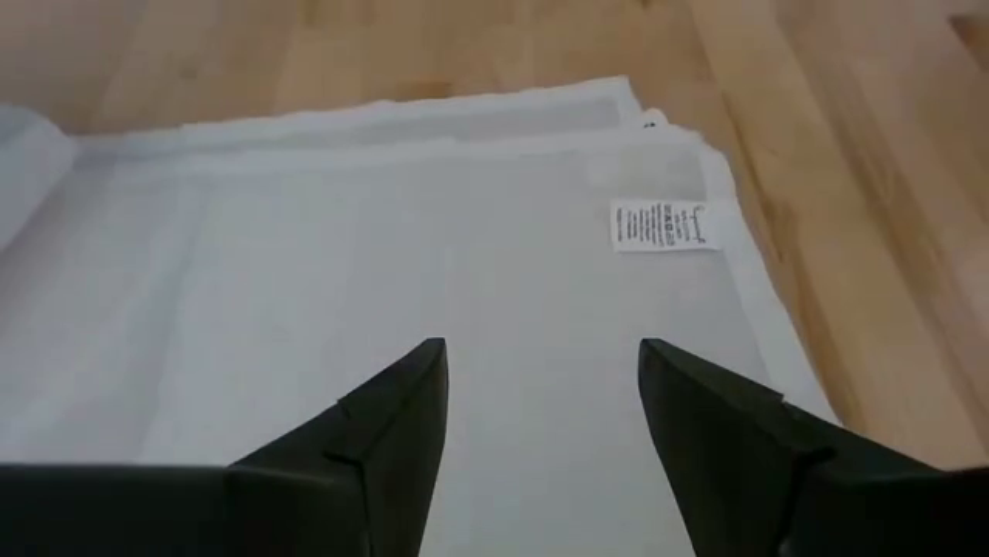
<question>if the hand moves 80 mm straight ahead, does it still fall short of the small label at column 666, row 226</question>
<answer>yes</answer>
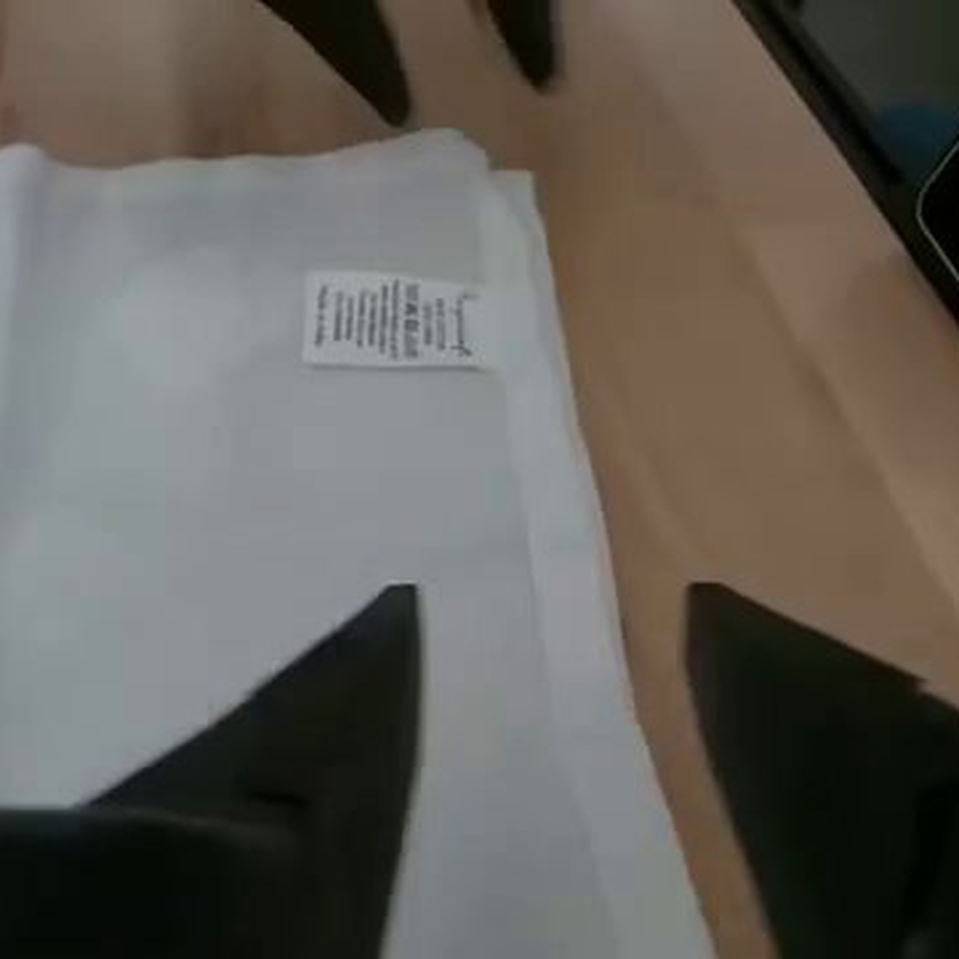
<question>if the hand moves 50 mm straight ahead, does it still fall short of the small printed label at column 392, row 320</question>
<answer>yes</answer>
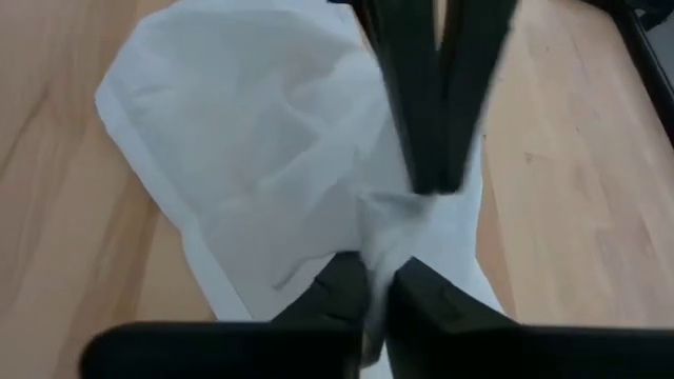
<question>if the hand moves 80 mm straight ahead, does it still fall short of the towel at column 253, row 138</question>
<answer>yes</answer>
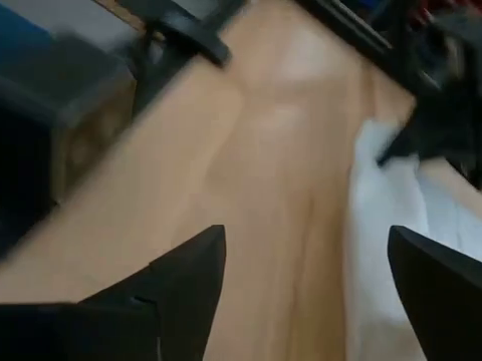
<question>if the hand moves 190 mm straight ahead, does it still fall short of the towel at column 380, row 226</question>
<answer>no</answer>
